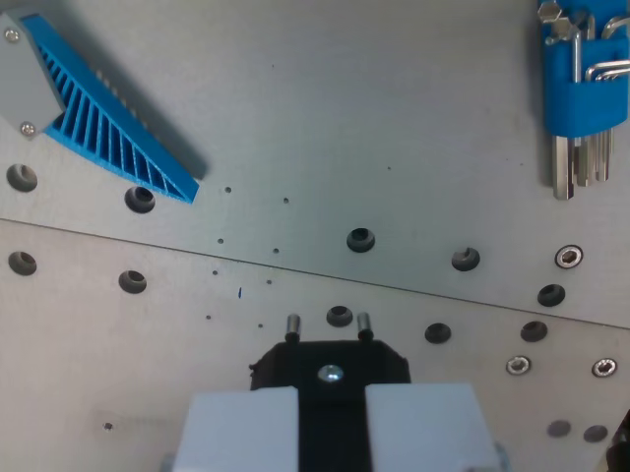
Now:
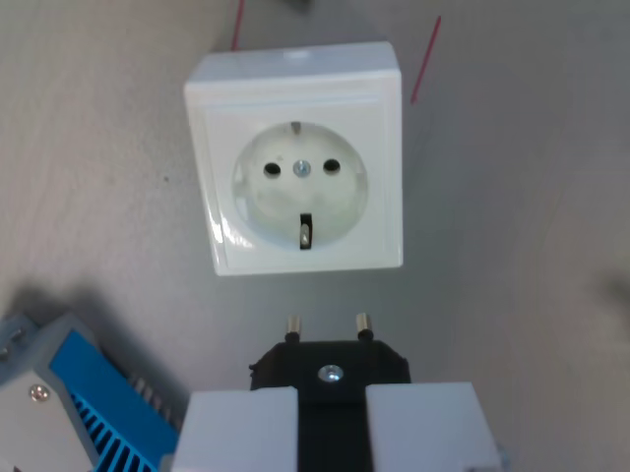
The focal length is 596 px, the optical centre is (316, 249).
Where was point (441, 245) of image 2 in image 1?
out of view
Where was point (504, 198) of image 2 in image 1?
out of view
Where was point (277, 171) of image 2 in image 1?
out of view
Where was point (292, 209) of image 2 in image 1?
out of view
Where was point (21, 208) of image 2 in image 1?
out of view
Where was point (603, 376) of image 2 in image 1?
[472, 33]
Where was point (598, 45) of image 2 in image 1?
out of view
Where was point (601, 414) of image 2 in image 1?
[476, 74]
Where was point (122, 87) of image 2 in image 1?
out of view
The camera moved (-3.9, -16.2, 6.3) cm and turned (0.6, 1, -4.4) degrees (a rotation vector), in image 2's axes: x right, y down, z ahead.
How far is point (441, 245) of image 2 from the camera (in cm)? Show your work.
In image 1: out of view, so can't triangulate
Depth by eye ≈ 23.7 cm
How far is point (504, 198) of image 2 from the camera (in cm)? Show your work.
In image 1: out of view, so can't triangulate
Depth by eye ≈ 22.8 cm
